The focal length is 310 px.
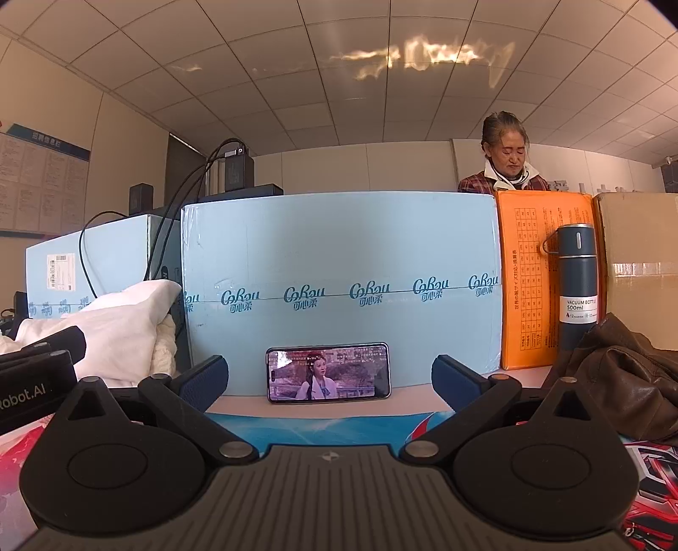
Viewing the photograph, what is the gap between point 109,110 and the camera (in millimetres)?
2088

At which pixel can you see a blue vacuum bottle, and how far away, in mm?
(579,283), 354 mm

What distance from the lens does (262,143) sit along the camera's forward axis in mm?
3878

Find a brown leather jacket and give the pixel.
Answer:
(623, 381)

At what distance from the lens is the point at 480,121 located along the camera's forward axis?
10.452ft

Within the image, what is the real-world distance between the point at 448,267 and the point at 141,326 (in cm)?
40.7

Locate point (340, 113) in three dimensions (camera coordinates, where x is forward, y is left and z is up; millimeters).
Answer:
(3206, -138, 1895)

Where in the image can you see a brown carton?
(639, 263)

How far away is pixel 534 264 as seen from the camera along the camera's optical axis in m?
0.43

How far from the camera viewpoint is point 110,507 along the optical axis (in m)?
0.03

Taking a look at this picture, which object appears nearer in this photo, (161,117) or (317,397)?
(317,397)

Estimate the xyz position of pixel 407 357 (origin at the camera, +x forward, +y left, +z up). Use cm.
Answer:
(42.9, -11.2, -10.7)

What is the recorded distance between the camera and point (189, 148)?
3.60 metres

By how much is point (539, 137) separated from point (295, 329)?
15.434 ft

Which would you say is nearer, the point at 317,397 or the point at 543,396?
the point at 543,396

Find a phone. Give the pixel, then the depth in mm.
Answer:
(328, 374), 405 mm

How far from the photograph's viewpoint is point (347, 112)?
3191 mm

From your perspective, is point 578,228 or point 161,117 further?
point 161,117

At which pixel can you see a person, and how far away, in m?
(506, 157), 0.914 m

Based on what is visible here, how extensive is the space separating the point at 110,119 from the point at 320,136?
2572mm

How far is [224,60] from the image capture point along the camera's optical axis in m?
2.03

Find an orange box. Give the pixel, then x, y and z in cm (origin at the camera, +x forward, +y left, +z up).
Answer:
(538, 279), at (42.7, -33.8, 0.3)
